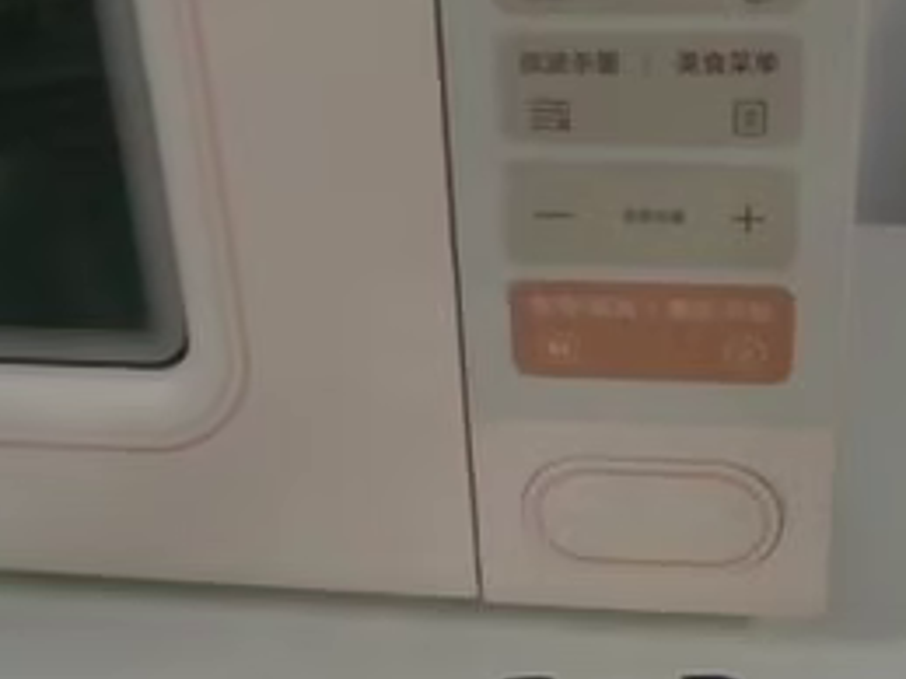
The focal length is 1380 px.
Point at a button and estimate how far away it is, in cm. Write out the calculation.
Pixel: (697, 512)
Edge pixels: (526, 512), (781, 512)
Size in the image = 781 - 526 = 255 px
Physical size ≈ 5.7 cm
Depth = focal length × physical size / size in the image = 1380 × 5.7 / 255 = 30.8 cm
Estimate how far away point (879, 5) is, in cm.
59.2
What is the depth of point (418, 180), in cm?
28.0
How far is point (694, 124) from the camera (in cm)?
26.7
